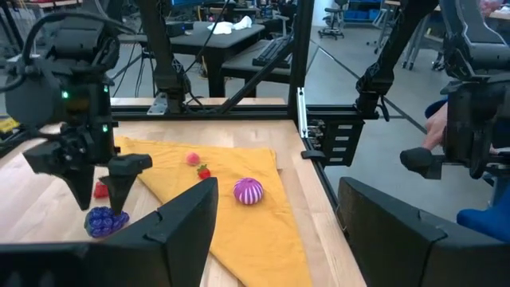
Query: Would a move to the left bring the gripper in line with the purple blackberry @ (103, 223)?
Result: yes
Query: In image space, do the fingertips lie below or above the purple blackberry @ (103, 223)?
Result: above
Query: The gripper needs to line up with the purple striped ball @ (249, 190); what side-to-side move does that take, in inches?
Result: left 1.0 in
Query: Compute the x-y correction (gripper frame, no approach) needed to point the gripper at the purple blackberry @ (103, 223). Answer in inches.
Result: left 9.8 in; down 7.7 in
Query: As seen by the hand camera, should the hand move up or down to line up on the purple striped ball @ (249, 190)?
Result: down
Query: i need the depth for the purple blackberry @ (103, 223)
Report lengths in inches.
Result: 15.7 in
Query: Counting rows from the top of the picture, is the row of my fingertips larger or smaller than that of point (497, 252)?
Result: smaller
